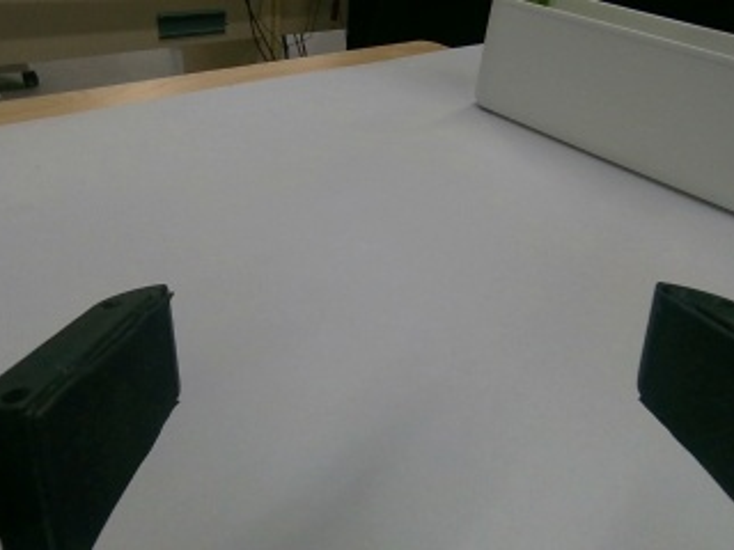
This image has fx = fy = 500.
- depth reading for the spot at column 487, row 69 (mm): 436
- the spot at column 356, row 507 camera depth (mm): 158
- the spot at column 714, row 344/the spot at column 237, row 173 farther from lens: spot at column 237, row 173
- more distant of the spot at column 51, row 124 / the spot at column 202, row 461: spot at column 51, row 124
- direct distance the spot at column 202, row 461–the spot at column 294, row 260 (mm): 115
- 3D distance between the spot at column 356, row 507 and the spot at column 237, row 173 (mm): 223
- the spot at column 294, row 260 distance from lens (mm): 252
